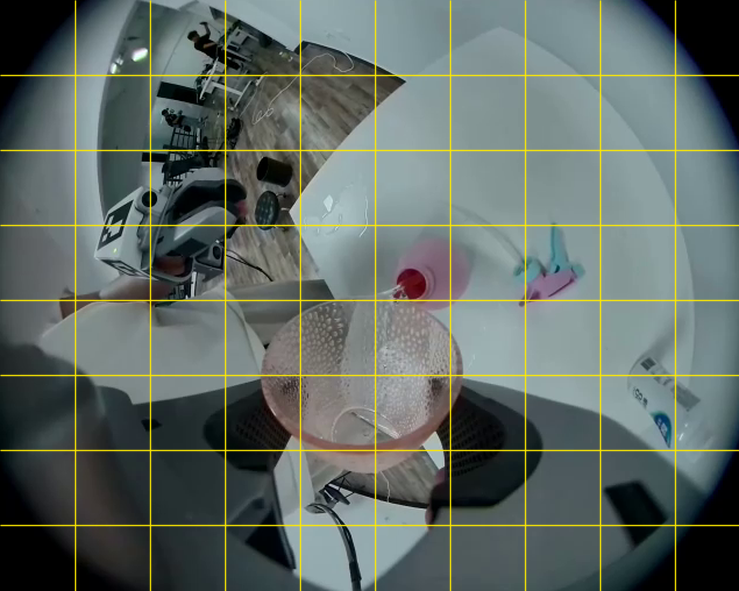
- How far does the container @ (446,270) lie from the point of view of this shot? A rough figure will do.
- Roughly 5 in
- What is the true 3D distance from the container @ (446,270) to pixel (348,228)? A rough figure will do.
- Roughly 9 in
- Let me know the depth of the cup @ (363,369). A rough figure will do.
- Roughly 4 in
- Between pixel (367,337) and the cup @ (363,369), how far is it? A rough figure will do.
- Roughly 1 in
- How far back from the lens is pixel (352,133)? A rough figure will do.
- Roughly 10 in
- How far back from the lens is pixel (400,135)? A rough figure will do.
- Roughly 9 in
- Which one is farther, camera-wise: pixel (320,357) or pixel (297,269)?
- Pixel (297,269)
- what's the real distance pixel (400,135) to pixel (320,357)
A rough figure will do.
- Roughly 13 in
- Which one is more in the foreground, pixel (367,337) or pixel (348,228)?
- Pixel (367,337)
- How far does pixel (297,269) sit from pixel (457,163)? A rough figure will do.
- Roughly 62 in
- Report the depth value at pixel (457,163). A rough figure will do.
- Roughly 8 in
